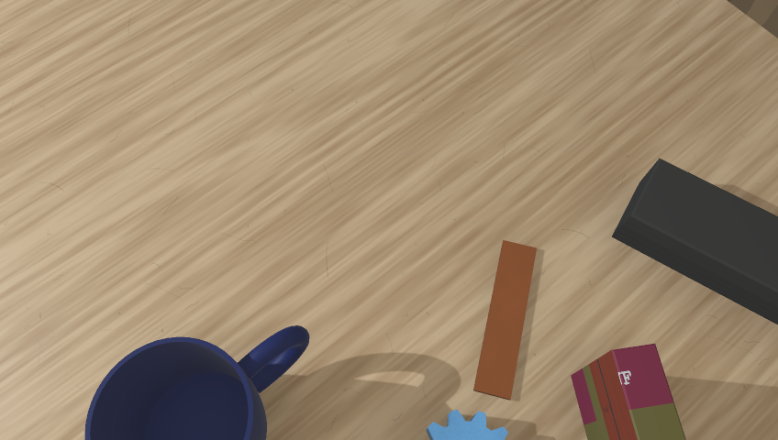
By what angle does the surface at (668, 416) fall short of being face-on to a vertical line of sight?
0°
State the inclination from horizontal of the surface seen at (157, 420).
0°
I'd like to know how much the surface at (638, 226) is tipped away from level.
90°
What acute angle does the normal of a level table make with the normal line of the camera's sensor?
24°
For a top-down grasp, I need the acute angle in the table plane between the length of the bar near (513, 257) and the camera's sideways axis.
76°
